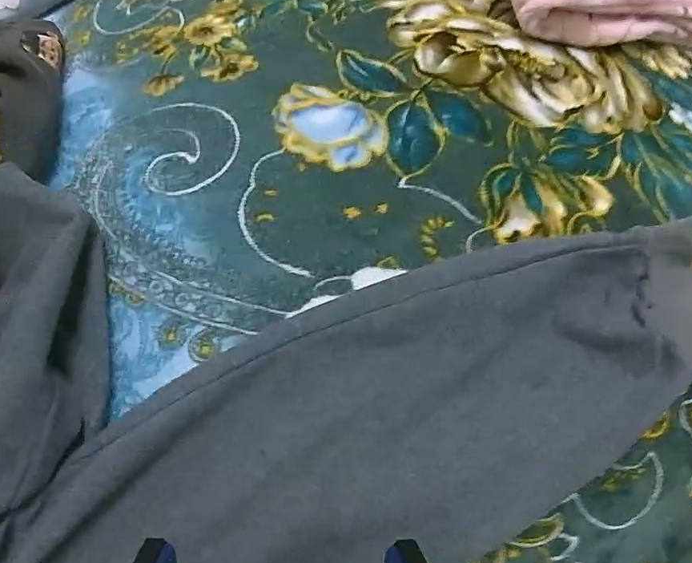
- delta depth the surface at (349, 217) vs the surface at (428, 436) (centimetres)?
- roughly 4.4cm
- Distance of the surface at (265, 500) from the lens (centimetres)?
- roughly 26.4cm
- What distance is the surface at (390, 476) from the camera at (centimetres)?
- roughly 27.2cm
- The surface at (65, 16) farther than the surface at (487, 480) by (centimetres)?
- roughly 13.2cm
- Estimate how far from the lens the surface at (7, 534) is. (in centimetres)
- roughly 23.6cm
